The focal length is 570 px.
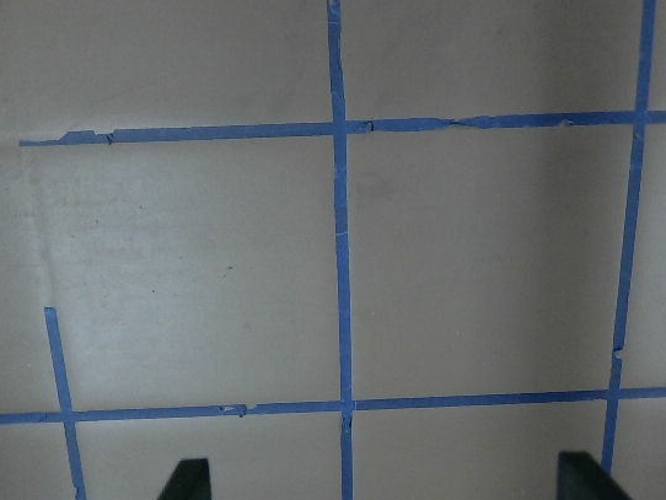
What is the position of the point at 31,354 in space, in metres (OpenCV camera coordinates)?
(-0.257, 0.089, 0.485)

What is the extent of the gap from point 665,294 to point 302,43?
366 mm

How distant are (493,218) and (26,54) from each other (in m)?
0.381

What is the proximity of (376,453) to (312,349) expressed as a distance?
0.118m

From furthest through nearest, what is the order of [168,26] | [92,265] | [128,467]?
[128,467] → [92,265] → [168,26]

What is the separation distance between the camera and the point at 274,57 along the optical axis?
433 millimetres

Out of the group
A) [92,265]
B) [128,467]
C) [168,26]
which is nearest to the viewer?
[168,26]

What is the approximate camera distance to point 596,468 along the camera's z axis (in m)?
0.131

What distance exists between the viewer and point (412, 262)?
473 millimetres

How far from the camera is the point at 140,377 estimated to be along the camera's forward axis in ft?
1.613

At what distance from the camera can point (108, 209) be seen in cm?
45.8

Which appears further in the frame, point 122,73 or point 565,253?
point 565,253

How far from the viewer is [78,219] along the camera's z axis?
1.507ft

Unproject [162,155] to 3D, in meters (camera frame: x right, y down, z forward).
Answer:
(-0.133, -0.074, 0.449)

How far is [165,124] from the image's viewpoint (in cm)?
44.3

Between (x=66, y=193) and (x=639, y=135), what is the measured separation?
1.496 ft

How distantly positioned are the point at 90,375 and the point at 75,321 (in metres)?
0.050

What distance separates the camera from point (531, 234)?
47.0cm

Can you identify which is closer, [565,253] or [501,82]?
[501,82]

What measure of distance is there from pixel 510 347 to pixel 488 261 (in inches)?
3.20

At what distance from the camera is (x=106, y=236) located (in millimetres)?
463

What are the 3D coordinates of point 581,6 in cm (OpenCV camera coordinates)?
(18.6, -18.2, 42.8)

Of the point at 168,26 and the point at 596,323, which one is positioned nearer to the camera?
the point at 168,26
